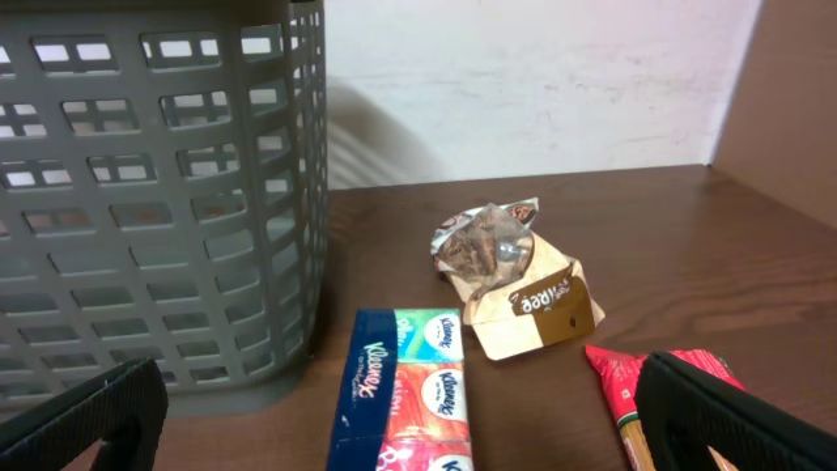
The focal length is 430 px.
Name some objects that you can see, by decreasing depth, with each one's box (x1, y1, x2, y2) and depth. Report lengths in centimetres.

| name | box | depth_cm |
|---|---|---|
| crumpled brown paper bag | [432, 232, 604, 360] | 32.2 |
| red snack bag | [586, 345, 744, 471] | 28.2 |
| red snack bag | [386, 364, 470, 441] | 23.3 |
| gray plastic basket | [0, 0, 327, 415] | 18.0 |

